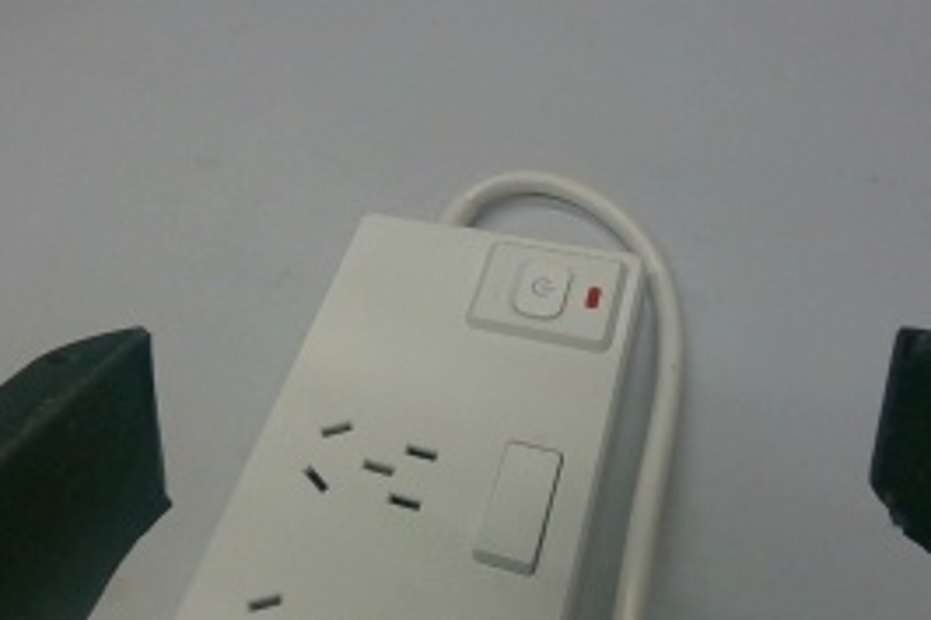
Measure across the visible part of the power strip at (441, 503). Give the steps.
Actual size: about 8.4 cm
Endpoints: (250, 462), (586, 534)
Size in pixels = sqrt((586 - 250)^2 + (534 - 462)^2) = 344 px
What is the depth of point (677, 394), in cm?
20.2
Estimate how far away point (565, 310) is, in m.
0.20
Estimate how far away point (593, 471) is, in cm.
17.7
